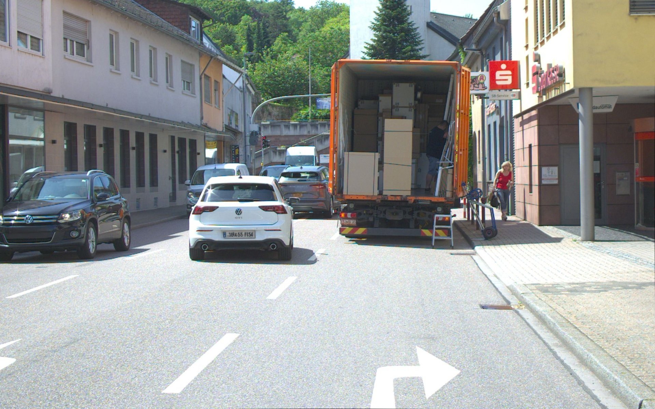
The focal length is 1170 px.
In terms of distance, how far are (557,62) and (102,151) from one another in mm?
15976

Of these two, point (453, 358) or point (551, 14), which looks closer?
point (453, 358)

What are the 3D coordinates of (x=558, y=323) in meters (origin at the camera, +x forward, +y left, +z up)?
(11.80, -2.36, -1.24)

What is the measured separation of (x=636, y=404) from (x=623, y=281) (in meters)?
8.17

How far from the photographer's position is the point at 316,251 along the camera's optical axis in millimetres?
22318

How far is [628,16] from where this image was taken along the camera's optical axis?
23299 mm

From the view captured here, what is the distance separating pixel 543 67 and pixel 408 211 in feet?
23.7

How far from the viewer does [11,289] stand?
16033mm

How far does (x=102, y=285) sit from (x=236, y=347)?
19.6ft

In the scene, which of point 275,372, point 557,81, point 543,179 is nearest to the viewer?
point 275,372

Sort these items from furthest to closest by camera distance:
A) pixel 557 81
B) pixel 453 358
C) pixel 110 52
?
pixel 110 52 > pixel 557 81 > pixel 453 358

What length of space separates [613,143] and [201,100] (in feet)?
80.0

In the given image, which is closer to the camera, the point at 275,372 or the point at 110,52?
the point at 275,372

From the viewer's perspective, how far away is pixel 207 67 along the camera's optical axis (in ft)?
169

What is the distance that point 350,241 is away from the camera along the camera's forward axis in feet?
83.4

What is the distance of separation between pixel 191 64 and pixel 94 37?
39.9 feet

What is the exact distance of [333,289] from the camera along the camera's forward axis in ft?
50.5

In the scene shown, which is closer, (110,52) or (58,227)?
(58,227)

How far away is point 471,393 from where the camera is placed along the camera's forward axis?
27.6 ft

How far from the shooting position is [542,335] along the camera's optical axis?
37.3 feet

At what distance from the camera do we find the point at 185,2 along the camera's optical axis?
5322 centimetres

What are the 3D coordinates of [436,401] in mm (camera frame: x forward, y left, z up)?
(8027, -763, -1371)

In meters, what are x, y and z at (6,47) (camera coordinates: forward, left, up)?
(28.57, 7.79, 3.72)
